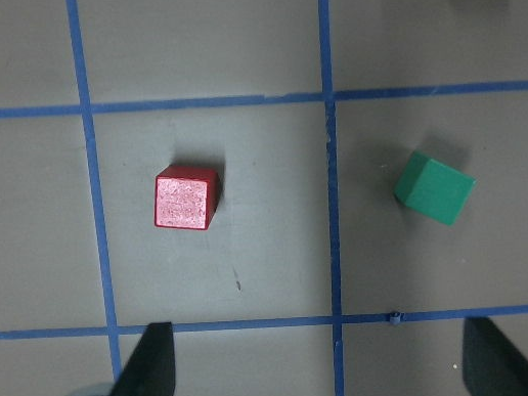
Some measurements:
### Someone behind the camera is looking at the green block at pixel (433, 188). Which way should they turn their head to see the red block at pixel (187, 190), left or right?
left

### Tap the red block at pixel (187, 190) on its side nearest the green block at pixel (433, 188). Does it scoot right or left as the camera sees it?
left

